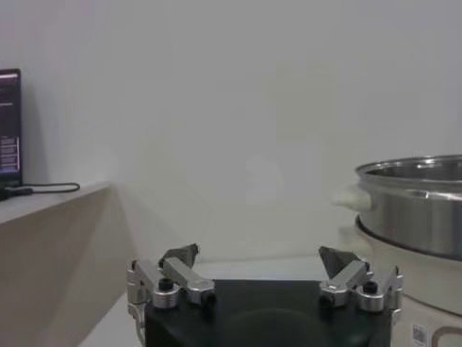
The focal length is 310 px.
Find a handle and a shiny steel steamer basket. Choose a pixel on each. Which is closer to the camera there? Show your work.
Handle: at (354, 199), depth ≈ 37.0 cm
Shiny steel steamer basket: at (452, 218), depth ≈ 27.8 cm
Comparison: 27.8 < 37.0
Closer to the camera: shiny steel steamer basket
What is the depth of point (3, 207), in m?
0.441
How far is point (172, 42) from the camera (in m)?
0.667
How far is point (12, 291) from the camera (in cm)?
73.9
